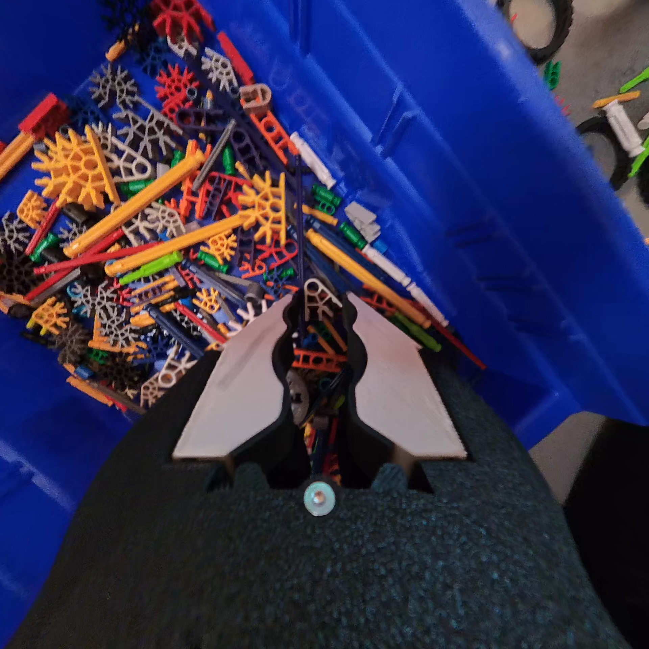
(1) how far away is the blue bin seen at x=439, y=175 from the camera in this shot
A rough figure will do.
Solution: 9 cm
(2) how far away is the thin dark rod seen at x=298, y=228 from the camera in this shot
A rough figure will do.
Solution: 15 cm
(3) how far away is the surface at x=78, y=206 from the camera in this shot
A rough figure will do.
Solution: 14 cm
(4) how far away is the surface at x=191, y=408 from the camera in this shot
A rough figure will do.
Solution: 7 cm
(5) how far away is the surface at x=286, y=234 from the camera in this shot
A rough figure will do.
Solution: 15 cm
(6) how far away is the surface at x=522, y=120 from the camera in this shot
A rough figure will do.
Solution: 6 cm
